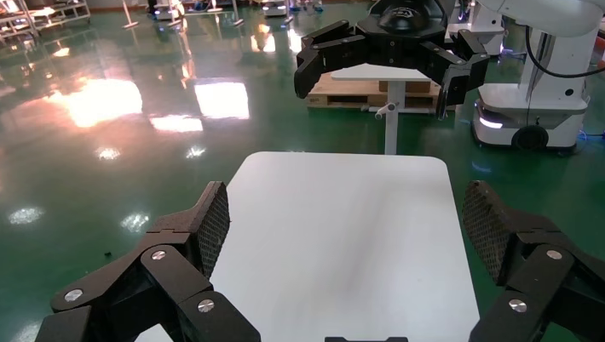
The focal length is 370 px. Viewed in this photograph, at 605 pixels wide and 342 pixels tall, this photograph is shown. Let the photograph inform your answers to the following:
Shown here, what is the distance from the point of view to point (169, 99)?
3.077 metres

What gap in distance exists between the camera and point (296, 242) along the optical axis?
72.1 centimetres

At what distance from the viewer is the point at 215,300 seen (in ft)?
0.290

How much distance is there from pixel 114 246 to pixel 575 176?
2.303m

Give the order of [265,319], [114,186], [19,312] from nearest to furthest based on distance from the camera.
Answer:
[265,319] → [19,312] → [114,186]

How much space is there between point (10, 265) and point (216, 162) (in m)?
1.091

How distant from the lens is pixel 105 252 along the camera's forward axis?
1.722 meters

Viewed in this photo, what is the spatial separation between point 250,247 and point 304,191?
19.9 cm

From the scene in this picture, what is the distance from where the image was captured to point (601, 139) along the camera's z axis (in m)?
2.134

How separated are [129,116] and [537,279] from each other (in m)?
3.136

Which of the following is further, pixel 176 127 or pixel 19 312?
pixel 176 127

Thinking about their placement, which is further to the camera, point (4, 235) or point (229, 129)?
point (229, 129)

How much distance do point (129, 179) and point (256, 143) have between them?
31.04 inches

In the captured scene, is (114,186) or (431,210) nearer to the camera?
(431,210)

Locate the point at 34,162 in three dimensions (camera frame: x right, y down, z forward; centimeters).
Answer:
(-169.2, -5.6, 238.7)

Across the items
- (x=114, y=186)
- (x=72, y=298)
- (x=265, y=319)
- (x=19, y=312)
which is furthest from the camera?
(x=114, y=186)

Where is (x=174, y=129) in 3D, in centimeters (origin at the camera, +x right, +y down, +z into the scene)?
(-90.5, -29.2, 265.6)

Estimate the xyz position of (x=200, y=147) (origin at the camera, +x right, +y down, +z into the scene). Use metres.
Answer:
(-0.659, -0.152, 2.434)

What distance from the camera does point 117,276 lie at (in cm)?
10.1

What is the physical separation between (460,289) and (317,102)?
2.347 meters

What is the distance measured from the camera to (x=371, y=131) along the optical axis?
2.542 metres

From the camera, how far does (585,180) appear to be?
71.24 inches

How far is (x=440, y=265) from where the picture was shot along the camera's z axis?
66.6cm
